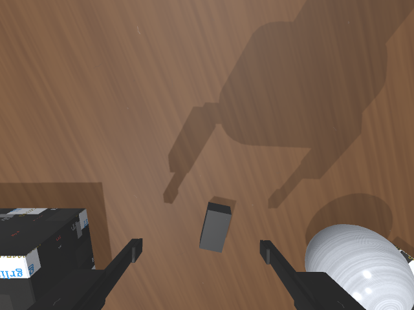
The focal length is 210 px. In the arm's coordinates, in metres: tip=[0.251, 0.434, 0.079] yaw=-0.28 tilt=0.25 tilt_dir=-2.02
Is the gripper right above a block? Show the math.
Block: at (215, 227)
Spot straight below the gripper: (204, 216)
Offset right in the picture ≈ 0.011 m
Offset up in the picture ≈ -0.001 m
Picture right, in the arm's axes = (cos(yaw), sin(yaw)) = (cos(-0.28), sin(-0.28)) = (0.961, -0.276)
Picture up, in the arm's axes = (-sin(yaw), cos(yaw)) = (0.276, 0.961)
Move = offset right × picture right + offset up × picture up = 0.011 × (0.961, -0.276) + (-0.001) × (0.276, 0.961) = (0.010, -0.004) m
Target = tip + move = (0.251, 0.434) + (0.010, -0.004) = (0.261, 0.430) m
Distance to move = √(0.010² + (-0.004)²) = 0.011 m
Lined up (within 0.02 m)? 0.011 < 0.02, so yes
